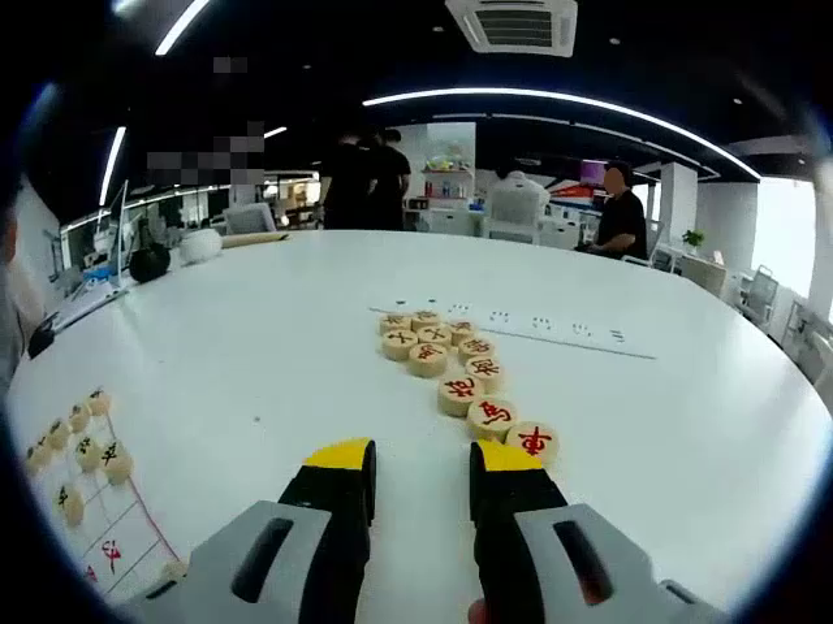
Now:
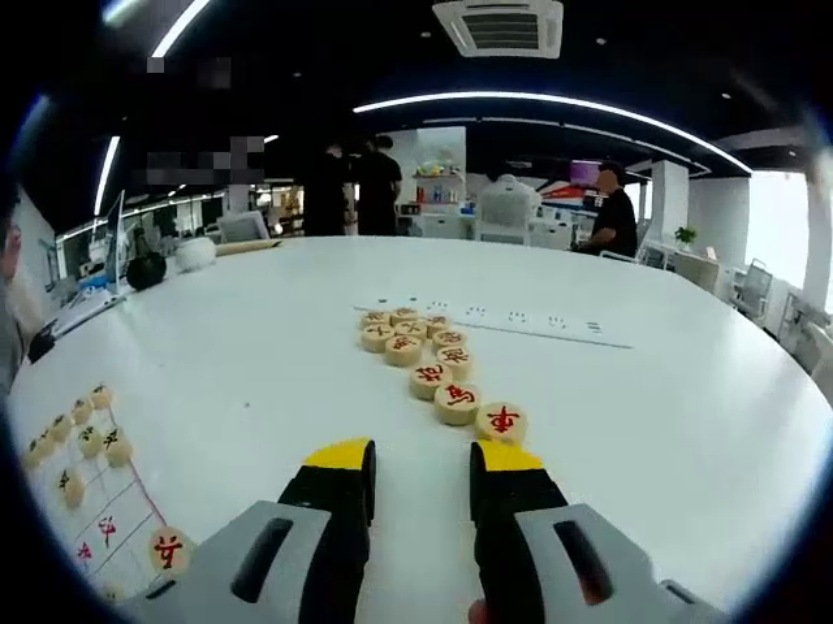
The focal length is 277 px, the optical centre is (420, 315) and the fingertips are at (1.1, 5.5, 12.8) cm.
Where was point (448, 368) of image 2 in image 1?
[480, 381]
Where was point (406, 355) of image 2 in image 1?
[433, 365]
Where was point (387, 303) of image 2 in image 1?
[405, 305]
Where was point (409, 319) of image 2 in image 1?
[431, 323]
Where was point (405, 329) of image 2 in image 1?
[428, 336]
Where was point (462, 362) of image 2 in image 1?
[493, 374]
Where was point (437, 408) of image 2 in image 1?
[470, 426]
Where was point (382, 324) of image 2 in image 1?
[402, 329]
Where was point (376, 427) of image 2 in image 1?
[389, 434]
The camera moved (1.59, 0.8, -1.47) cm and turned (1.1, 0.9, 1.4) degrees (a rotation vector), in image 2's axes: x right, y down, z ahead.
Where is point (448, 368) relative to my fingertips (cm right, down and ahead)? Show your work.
Match in image 1: (480, 381)
Lens distortion: small
Corrected for the turn = (480, 381) rotated by (-1.1, -0.9, -1.4) degrees = (477, 385)
Shift in x = 477 - 448 = 29 px
Pixels from centre = 477 - 420 = 57 px
Depth = (focal length * move right - pixels from centre * move ahead) / shift = (277 * 1.59 - 57 * (-1.47)) / 29 = (440.43 - (-83.79)) / 29 = 524.22 / 29 = 18.1 cm
Right of the camera = (x - centre x) * depth / focal length = (448 - 420) * 18.1 / 277 = 1.8 cm
Down from the camera = (y - centre y) * depth / focal length = (368 - 315) * 18.1 / 277 = 3.5 cm
From the fingertips = (right, down, depth) - fingertips = (1.8, 3.5, 18.1) - (1.1, 5.5, 12.8) = (0.7, -2.0, 5.3) cm
Would the fingertips close on that exact spot? no
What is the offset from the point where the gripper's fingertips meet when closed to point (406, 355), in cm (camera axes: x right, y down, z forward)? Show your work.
Match in image 1: (433, 365)
Lens distortion: small
Corrected for the turn = (433, 365) rotated by (-1.1, -0.9, -1.4) degrees = (430, 370)
Shift in x = 430 - 406 = 24 px
Pixels from centre = 430 - 420 = 10 px
Depth = (focal length * move right - pixels from centre * move ahead) / shift = (277 * 1.59 - 10 * (-1.47)) / 24 = (440.43 - (-14.7)) / 24 = 455.13 / 24 = 19.0 cm
Right of the camera = (x - centre x) * depth / focal length = (406 - 420) * 19.0 / 277 = -1.0 cm
Down from the camera = (y - centre y) * depth / focal length = (355 - 315) * 19.0 / 277 = 2.7 cm
From the fingertips = (right, down, depth) - fingertips = (-1.0, 2.7, 19.0) - (1.1, 5.5, 12.8) = (-2.1, -2.8, 6.2) cm
Would the fingertips close on that exact spot? no
